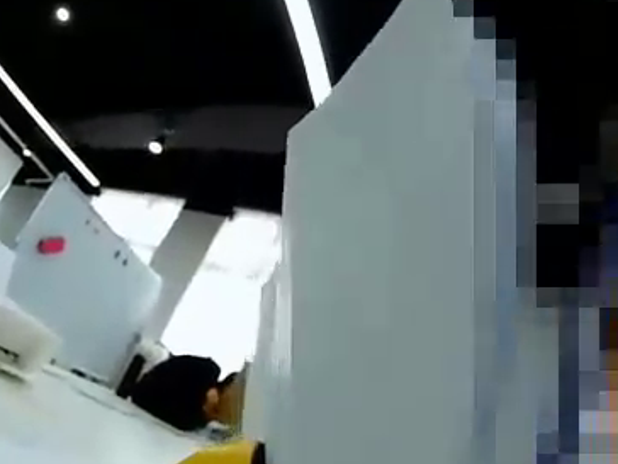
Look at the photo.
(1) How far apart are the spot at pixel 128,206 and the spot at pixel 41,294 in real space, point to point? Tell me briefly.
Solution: About 3.265 meters, straight-line.
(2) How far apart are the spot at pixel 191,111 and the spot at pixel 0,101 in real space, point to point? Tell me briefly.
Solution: About 3.099 meters, straight-line.
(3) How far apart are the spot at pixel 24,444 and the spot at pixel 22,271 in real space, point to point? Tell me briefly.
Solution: About 0.844 meters, straight-line.
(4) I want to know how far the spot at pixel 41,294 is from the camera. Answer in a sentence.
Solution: It's 1.016 meters away.
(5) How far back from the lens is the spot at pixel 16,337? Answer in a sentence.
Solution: It's roughly 0.646 meters from the lens.
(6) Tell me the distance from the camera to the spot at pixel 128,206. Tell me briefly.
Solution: Looks like 3.987 meters.
